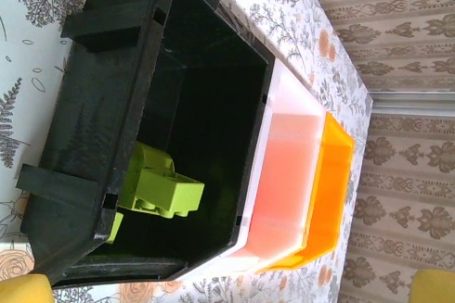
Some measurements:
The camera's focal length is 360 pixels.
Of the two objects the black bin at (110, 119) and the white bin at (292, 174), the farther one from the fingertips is the white bin.
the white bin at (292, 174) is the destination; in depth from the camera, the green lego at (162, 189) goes farther
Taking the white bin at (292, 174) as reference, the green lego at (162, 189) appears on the left side in the photo.
